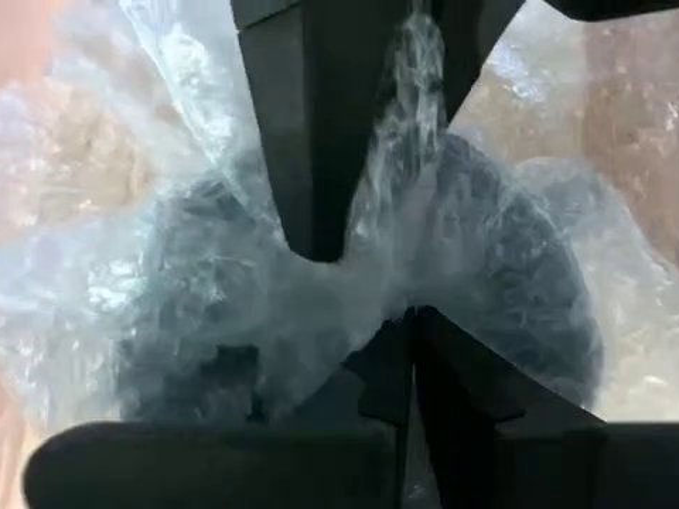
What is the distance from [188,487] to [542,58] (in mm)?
194

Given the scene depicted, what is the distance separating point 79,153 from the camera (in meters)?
0.173

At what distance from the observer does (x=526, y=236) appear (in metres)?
0.113

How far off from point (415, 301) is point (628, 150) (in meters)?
0.127

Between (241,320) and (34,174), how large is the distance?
0.364 ft

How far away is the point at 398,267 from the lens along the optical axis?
0.107 meters

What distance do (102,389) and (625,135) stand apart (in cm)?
21.1

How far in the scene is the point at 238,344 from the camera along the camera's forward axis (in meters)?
0.115

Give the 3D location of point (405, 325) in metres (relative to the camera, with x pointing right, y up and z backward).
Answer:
(0.014, -0.015, -0.093)

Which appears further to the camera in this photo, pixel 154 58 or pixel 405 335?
pixel 154 58

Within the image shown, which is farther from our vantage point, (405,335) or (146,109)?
(146,109)

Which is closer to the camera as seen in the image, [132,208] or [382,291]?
[382,291]

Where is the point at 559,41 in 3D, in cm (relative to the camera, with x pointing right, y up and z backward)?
(8.9, 8.6, -17.7)

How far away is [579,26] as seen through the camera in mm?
179

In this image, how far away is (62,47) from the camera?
7.00 inches

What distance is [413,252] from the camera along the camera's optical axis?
0.107 meters

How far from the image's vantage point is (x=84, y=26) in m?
0.179
